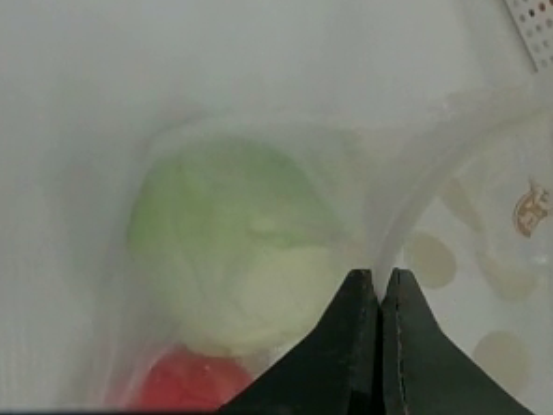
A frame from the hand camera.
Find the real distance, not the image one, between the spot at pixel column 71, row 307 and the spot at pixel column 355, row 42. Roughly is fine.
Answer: 218 mm
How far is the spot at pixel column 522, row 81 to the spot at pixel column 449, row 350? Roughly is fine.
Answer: 416 mm
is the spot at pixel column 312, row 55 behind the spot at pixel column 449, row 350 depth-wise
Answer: yes
